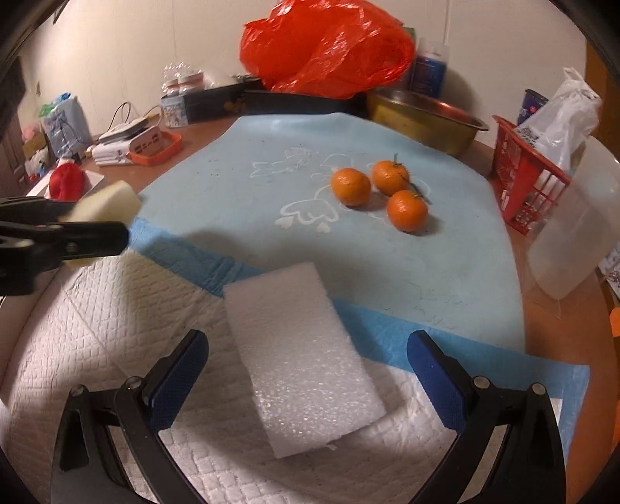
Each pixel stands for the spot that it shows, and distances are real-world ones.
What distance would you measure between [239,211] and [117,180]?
21.1cm

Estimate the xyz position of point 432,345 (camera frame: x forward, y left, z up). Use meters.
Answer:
(0.090, -0.055, -0.037)

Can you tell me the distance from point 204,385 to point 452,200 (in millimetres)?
275

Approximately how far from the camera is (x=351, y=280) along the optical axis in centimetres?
15.2

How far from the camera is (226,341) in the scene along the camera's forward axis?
12.0 cm

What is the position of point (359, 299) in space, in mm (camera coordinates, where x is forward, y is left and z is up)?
(143, -31, -23)

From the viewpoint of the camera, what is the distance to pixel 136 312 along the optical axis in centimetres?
12.5

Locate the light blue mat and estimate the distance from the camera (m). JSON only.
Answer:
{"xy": [240, 233], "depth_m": 0.173}

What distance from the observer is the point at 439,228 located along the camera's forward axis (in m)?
0.191

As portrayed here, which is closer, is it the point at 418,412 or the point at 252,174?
the point at 418,412

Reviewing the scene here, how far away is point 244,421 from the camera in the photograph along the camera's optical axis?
0.309 feet

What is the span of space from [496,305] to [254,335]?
0.176 m

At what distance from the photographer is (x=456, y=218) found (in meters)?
0.203

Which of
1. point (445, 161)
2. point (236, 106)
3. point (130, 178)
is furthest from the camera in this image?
point (236, 106)

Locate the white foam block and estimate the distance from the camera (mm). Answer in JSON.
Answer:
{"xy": [298, 361], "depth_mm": 98}

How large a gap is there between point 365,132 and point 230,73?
1.705 ft

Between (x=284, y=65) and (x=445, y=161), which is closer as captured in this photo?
(x=445, y=161)

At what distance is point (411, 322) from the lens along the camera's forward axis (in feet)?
0.432

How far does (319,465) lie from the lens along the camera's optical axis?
0.268 feet
